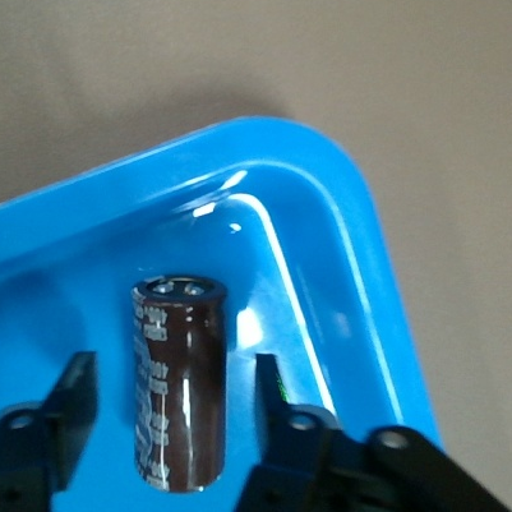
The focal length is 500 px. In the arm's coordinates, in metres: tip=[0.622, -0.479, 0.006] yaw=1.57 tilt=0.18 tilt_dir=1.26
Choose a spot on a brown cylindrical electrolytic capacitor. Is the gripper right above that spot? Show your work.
Brown cylindrical electrolytic capacitor: pixel (178, 391)
Going straight down, the gripper lands at: (173, 398)
Error right in the image ≈ 0.000 m
Error up in the image ≈ 0.014 m
Image right, in the arm's axes = (cos(yaw), sin(yaw)) = (cos(1.57), sin(1.57)) = (0.001, 1.000)
Image up, in the arm's axes = (-sin(yaw), cos(yaw)) = (-1.000, 0.001)
Move = error right × image right + error up × image up = 0.000 × (0.001, 1.000) + 0.014 × (-1.000, 0.001) = (-0.014, 0.000) m
New position = tip + move = (0.622, -0.479) + (-0.014, 0.000) = (0.608, -0.479) m
Distance to move = √((-0.014)² + 0.000²) = 0.014 m
Lined up (within 0.02 m)? 0.014 < 0.02, so yes
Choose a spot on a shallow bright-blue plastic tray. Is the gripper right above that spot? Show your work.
Shallow bright-blue plastic tray: pixel (354, 231)
Going straight down, the gripper lands at: (173, 398)
Error right in the image ≈ 0.051 m
Error up in the image ≈ 0.058 m
Image right, in the arm's axes = (cos(yaw), sin(yaw)) = (cos(1.57), sin(1.57)) = (0.001, 1.000)
Image up, in the arm's axes = (-sin(yaw), cos(yaw)) = (-1.000, 0.001)
Move = error right × image right + error up × image up = 0.051 × (0.001, 1.000) + 0.058 × (-1.000, 0.001) = (-0.058, 0.051) m
New position = tip + move = (0.622, -0.479) + (-0.058, 0.051) = (0.564, -0.428) m
Distance to move = √((-0.058)² + 0.051²) = 0.077 m
Lined up (within 0.02 m)? 0.077 ≥ 0.02, so no
